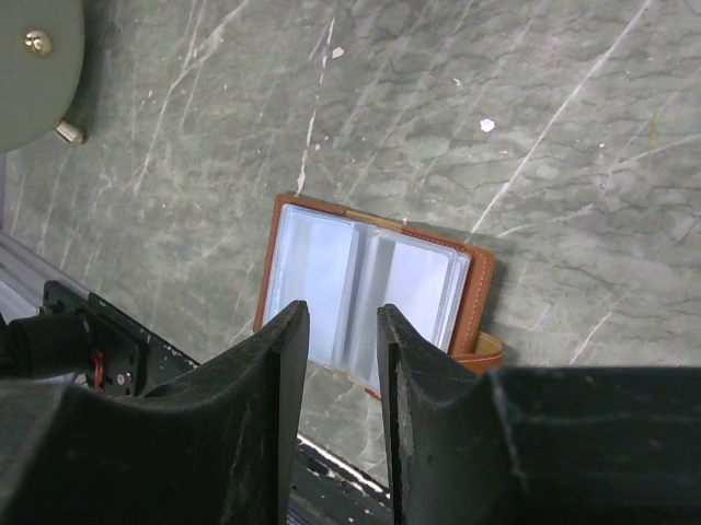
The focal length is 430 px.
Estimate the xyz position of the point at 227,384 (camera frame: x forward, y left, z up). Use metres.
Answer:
(0.079, 0.024, -0.023)

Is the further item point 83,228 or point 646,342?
point 83,228

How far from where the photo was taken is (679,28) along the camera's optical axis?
179mm

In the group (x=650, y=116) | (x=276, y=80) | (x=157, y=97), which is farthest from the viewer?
(x=157, y=97)

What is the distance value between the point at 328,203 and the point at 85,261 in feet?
1.08

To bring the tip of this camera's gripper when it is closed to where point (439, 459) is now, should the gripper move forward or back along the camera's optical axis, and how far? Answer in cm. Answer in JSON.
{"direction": "back", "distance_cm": 10.0}

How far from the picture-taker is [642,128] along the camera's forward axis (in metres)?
0.19

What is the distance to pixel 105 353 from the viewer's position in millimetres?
424

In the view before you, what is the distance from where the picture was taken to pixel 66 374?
0.43 meters

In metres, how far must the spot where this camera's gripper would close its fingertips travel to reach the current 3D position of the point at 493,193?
0.12

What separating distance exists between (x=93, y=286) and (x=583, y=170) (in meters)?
0.47

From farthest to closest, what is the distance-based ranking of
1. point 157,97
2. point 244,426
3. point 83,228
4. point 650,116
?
point 83,228 > point 157,97 > point 650,116 > point 244,426

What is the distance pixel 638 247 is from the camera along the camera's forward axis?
7.50 inches

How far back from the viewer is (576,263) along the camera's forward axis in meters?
0.20

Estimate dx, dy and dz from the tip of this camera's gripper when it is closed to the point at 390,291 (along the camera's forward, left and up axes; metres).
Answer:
(0.094, -0.021, -0.001)

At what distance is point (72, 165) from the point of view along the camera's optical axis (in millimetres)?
467

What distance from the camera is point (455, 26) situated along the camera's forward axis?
9.09 inches

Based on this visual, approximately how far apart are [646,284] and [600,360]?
0.132ft

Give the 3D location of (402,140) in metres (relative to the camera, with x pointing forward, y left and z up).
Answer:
(0.251, -0.025, 0.069)

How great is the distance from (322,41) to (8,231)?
21.42 inches

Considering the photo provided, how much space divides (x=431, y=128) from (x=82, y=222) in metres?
0.41

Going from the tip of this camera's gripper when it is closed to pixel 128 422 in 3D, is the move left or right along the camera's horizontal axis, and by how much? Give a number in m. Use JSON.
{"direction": "left", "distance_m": 0.018}

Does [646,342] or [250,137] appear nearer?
[646,342]

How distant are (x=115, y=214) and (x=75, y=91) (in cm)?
12.6

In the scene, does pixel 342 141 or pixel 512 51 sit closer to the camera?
pixel 512 51

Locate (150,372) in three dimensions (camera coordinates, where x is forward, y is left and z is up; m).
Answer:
(0.401, 0.195, -0.106)

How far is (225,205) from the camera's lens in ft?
1.10
